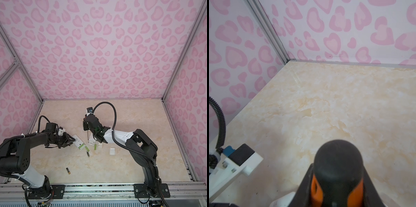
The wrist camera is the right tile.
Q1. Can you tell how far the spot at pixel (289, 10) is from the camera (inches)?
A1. Around 17.5in.

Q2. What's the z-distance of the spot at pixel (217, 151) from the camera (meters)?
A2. Around 0.223m.

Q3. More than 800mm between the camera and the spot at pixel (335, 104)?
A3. No.

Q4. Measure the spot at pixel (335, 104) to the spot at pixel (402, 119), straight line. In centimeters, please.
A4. Around 16.7cm.

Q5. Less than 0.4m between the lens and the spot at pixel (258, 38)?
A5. No.

